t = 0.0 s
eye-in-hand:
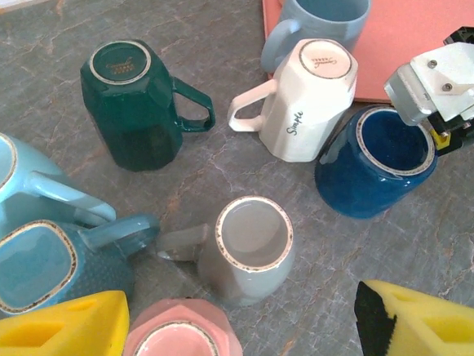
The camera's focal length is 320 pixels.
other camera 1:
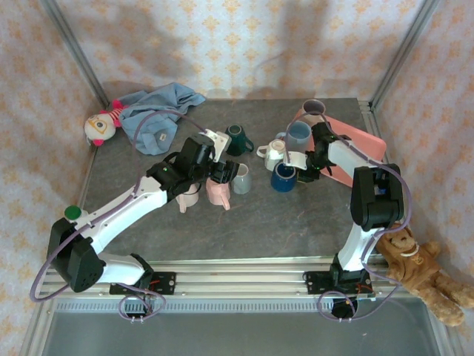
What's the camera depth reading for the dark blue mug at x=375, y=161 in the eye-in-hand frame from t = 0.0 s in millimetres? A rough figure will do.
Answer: 265
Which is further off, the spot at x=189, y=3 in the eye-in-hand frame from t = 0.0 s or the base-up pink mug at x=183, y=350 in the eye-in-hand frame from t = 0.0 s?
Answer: spot at x=189, y=3 in the eye-in-hand frame from t = 0.0 s
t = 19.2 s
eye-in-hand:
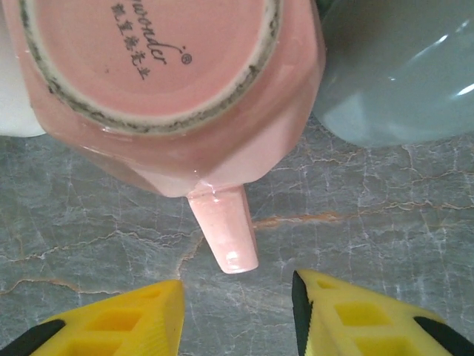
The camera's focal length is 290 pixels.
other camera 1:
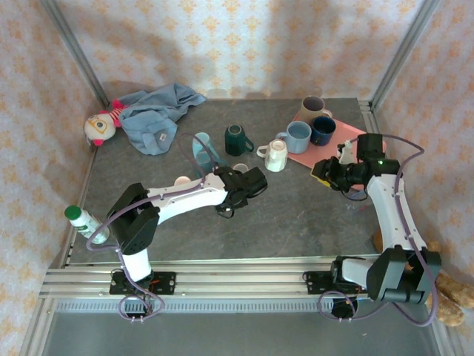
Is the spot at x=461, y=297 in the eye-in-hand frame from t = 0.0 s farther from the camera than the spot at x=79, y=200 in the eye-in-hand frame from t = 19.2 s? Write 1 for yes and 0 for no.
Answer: 1
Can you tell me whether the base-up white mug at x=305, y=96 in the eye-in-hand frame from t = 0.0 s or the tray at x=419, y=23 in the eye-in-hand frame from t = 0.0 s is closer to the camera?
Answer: base-up white mug
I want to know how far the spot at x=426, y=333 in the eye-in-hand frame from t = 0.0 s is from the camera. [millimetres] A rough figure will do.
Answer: 62
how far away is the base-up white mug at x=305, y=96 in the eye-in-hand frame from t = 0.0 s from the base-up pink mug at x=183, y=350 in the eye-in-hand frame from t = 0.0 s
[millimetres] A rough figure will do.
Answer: 210
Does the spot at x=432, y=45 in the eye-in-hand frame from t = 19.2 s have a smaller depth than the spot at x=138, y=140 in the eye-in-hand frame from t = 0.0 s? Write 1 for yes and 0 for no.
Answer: 1
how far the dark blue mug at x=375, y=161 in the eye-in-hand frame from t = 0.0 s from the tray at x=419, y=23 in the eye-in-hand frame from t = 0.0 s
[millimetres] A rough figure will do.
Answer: 341
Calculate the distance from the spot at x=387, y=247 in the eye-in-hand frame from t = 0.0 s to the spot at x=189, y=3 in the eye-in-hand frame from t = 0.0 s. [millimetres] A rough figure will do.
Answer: 407
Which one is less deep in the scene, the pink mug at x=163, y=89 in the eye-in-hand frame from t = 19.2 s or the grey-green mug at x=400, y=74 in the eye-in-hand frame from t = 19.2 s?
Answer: pink mug
